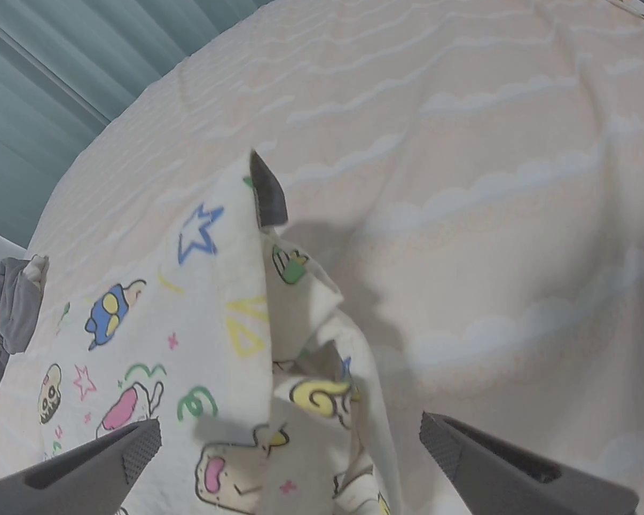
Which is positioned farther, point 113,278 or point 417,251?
point 113,278

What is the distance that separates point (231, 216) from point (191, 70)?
81.9 centimetres

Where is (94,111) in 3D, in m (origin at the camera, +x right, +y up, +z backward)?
(-1.178, 0.824, -1.094)

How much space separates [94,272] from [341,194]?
36.0 cm

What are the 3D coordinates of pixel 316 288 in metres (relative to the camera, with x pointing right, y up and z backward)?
(-0.002, -0.013, -0.115)

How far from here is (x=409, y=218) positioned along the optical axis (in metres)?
0.160

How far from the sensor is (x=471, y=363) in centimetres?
11.4

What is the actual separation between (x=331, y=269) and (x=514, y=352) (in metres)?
0.104

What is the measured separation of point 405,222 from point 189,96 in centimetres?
56.3

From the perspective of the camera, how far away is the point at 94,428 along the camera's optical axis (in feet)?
0.343

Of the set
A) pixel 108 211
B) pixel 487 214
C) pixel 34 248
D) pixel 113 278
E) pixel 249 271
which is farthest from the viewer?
pixel 34 248

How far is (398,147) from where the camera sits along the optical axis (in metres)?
0.189

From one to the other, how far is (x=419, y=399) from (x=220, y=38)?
1.064 meters

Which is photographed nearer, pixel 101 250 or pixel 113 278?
pixel 113 278

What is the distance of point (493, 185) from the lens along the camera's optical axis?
14.8cm

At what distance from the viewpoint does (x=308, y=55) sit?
33.3 centimetres

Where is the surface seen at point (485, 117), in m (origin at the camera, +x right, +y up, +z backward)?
(0.114, 0.097, -0.170)

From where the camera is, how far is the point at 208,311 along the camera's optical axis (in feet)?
0.315

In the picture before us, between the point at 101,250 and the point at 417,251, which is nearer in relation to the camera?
the point at 417,251

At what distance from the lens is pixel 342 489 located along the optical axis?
104 millimetres

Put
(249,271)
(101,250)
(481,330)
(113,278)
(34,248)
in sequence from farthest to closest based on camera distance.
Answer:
(34,248), (101,250), (113,278), (481,330), (249,271)

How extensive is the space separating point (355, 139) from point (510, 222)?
5.06 inches

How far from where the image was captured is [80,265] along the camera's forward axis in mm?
353
